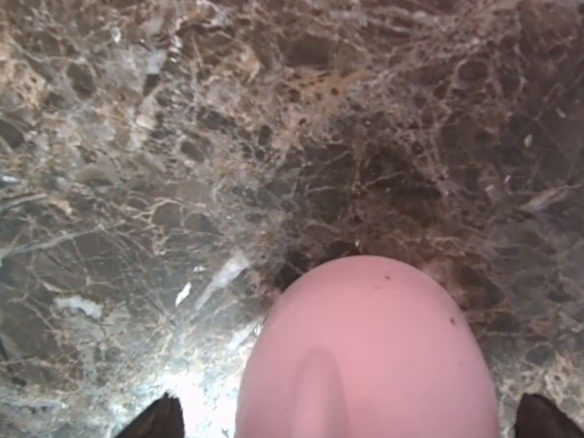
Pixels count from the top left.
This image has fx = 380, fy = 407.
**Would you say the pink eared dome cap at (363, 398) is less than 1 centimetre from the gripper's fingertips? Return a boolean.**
False

